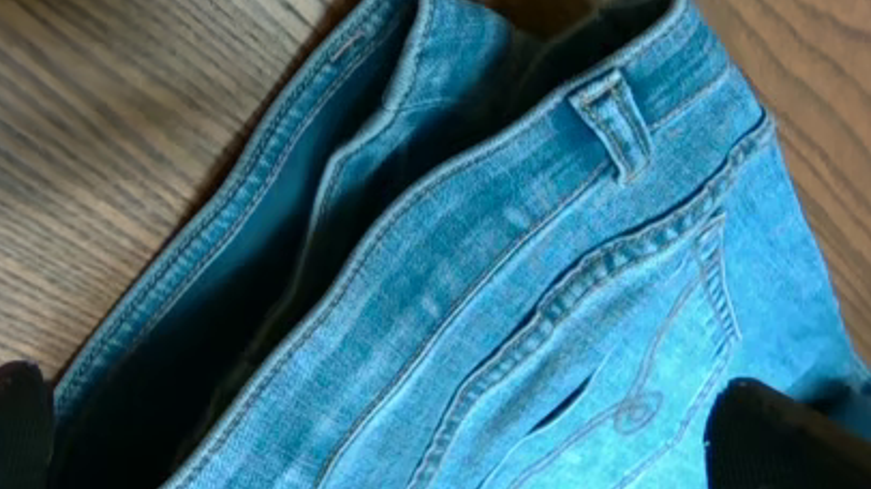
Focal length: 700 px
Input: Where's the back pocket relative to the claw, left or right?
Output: right
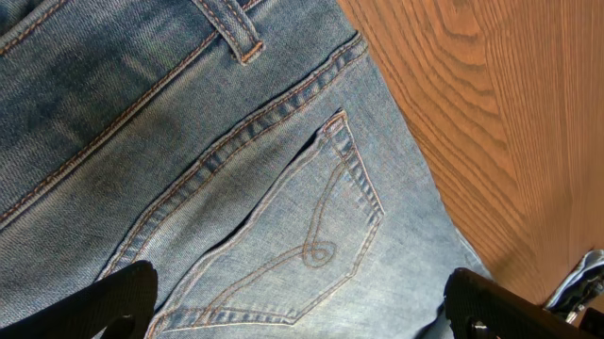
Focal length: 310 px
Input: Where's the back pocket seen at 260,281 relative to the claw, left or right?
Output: left
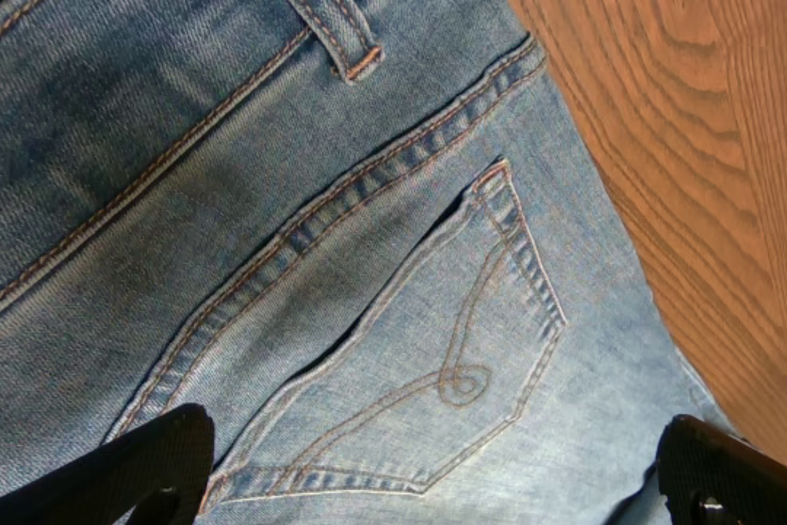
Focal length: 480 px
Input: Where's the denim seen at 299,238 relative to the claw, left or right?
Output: left
